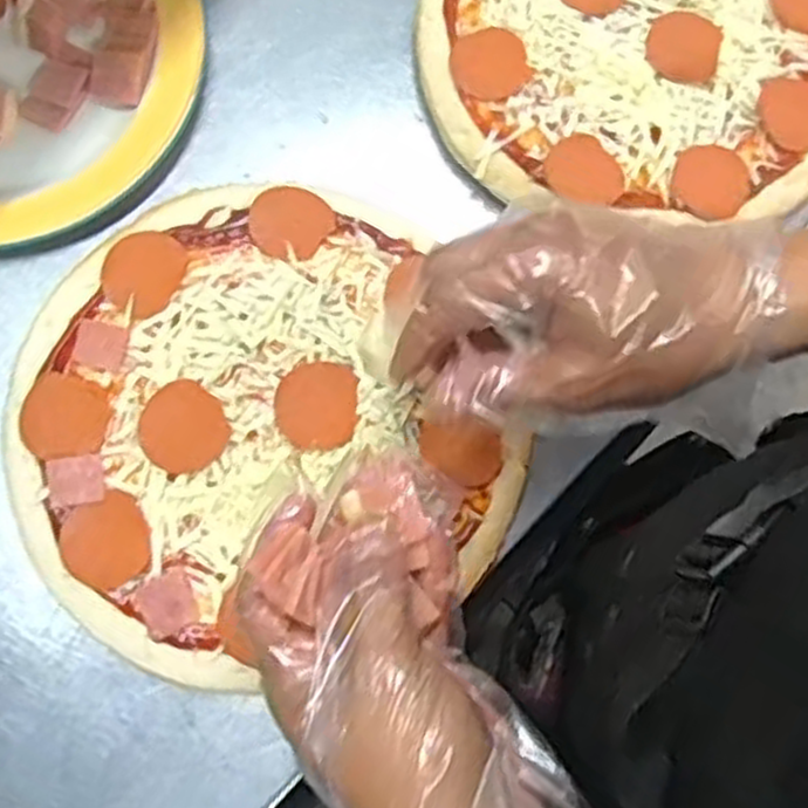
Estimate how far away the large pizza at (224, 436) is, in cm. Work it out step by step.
Endpoints: (7, 473), (422, 243)
True span ≈ 24.7 cm
Apparent span = √((422 − 7)² + (473 − 243)²) = 474 px
Focal length ≈ 900 px
Distance = focal length × true span / apparent span = 900 × 24.7 / 474 = 46.9 cm
